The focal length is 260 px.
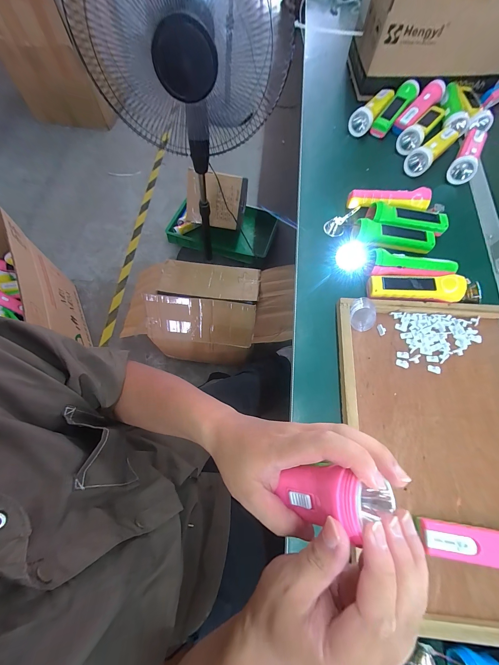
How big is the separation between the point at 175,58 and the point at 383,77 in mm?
546

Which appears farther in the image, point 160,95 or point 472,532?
point 160,95

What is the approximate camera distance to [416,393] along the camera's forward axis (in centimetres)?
43.6

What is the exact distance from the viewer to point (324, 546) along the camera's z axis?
150 millimetres

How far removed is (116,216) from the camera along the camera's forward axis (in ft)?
5.260

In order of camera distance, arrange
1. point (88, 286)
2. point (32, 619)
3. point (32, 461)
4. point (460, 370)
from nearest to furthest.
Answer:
point (32, 619) → point (32, 461) → point (460, 370) → point (88, 286)

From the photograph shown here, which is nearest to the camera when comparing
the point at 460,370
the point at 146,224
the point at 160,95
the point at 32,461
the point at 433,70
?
the point at 32,461

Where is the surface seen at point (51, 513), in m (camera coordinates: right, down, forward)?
(-0.177, 0.163, 0.211)

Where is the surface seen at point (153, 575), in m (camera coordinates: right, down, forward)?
(-0.107, 0.270, 0.260)

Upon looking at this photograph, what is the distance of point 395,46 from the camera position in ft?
2.248

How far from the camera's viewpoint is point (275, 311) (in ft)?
3.101

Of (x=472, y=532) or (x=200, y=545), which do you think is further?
(x=200, y=545)

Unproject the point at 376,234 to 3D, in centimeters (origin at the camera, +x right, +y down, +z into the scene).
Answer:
(24.9, -18.8, 53.7)

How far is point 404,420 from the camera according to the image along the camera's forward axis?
16.45 inches

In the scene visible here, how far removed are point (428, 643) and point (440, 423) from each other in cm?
27.9

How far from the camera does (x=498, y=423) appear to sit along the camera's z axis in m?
0.419

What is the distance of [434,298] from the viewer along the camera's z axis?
48.8 cm

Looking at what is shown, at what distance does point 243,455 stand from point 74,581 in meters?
0.184

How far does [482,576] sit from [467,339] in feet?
1.164

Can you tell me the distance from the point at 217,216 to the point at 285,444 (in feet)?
3.715

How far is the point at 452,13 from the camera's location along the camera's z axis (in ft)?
2.121

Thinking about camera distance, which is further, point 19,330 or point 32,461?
point 19,330

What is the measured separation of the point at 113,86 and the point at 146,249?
0.919 m
